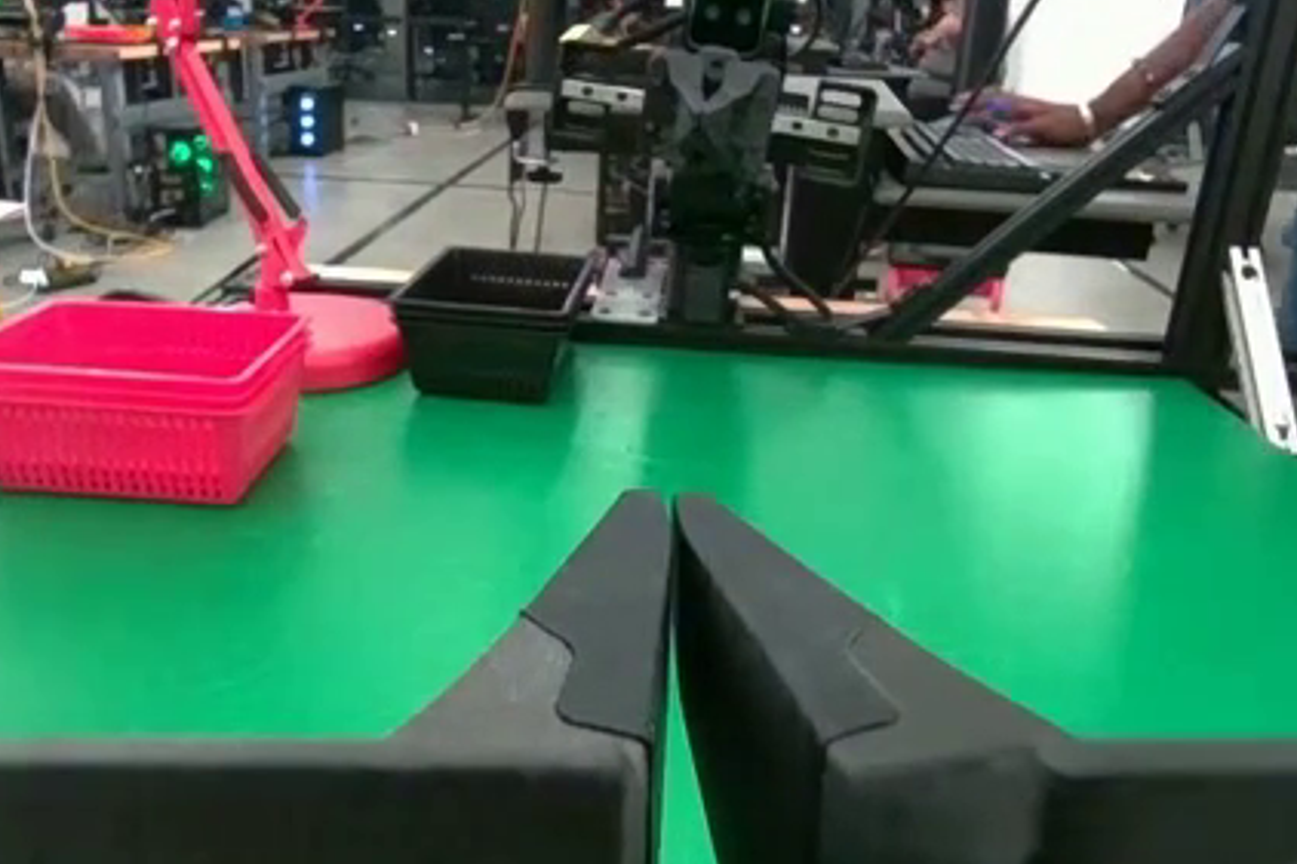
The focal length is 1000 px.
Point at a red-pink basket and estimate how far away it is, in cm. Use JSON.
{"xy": [121, 398], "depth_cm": 46.1}
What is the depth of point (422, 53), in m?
5.306
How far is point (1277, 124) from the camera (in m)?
0.663
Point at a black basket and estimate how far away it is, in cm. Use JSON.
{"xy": [490, 342], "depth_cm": 61.1}
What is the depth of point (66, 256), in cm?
384.1
